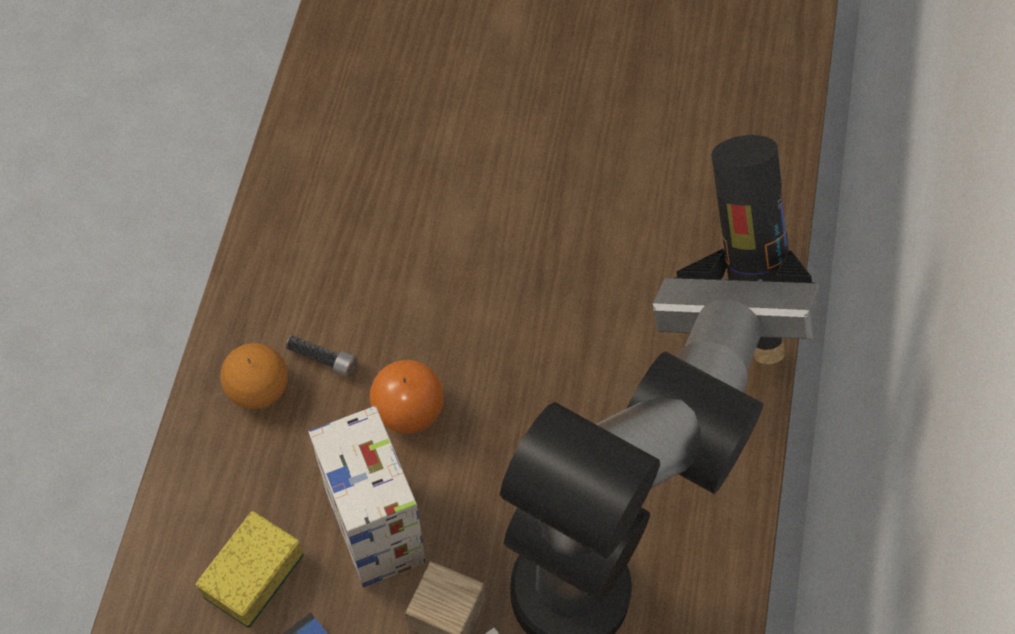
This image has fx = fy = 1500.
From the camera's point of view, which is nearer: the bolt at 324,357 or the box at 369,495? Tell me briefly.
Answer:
Looks like the box.
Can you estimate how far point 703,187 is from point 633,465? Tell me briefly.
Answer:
They're about 0.58 metres apart.
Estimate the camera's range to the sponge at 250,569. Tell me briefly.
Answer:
About 1.37 metres from the camera.
